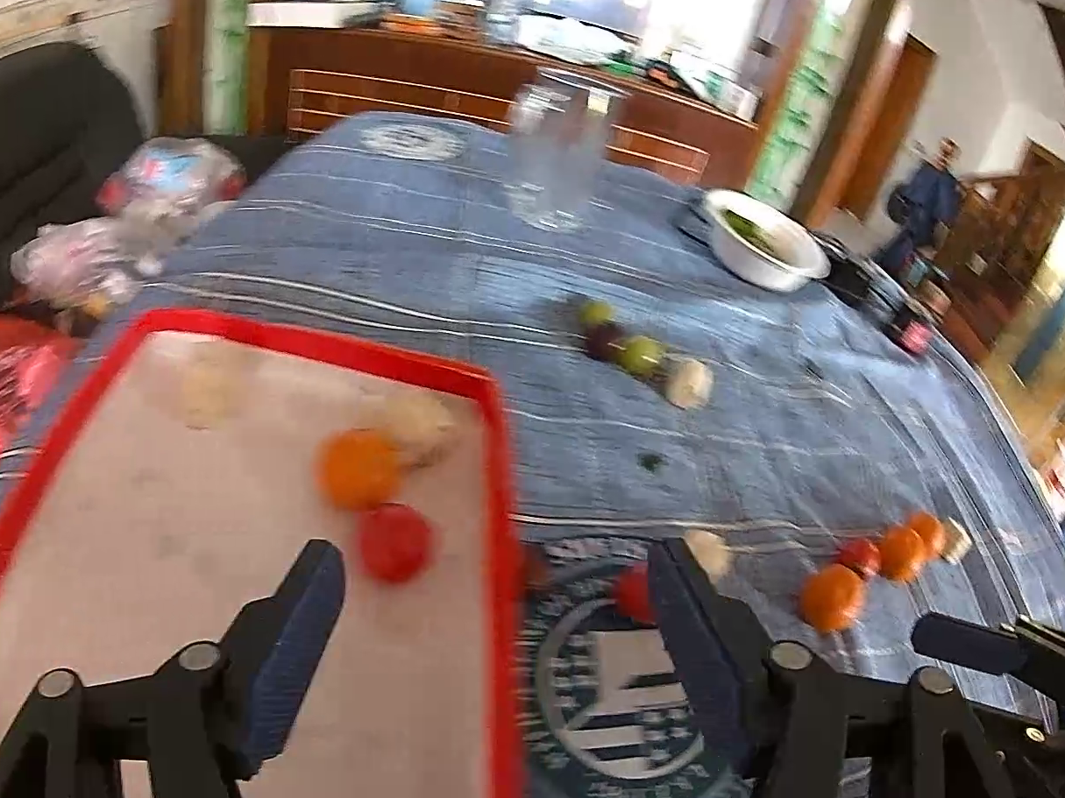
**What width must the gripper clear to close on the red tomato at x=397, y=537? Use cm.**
My estimate is 2.8 centimetres.

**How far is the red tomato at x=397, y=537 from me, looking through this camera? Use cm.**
It's 20.0 centimetres away.

